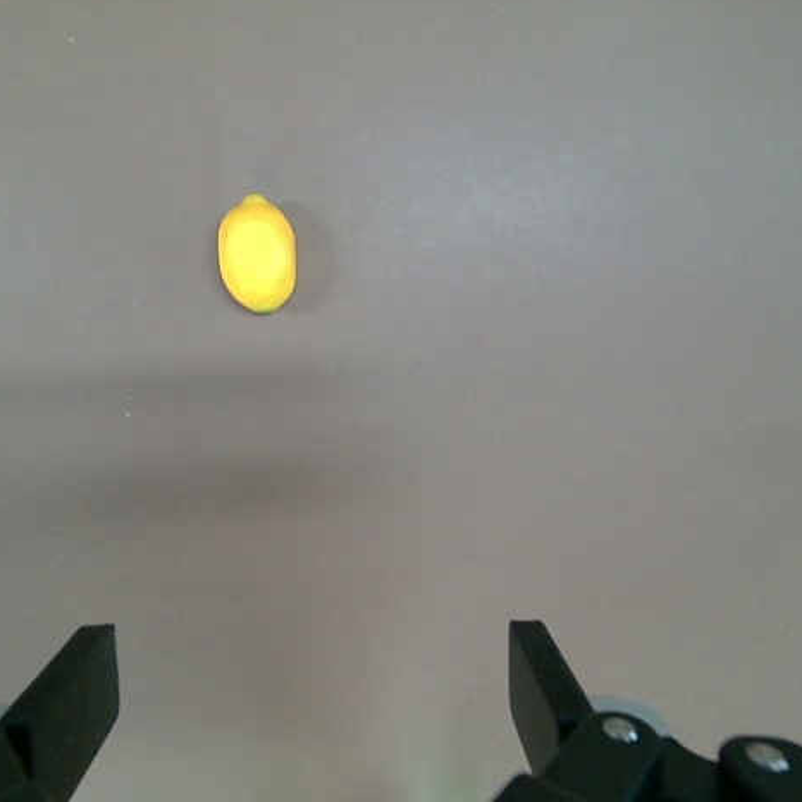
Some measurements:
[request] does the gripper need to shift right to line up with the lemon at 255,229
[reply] No.
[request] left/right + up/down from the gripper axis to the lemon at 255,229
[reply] Move the gripper 0.062 m to the left and 0.141 m up.
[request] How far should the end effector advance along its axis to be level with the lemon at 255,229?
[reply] 0.355 m from the fingertips.
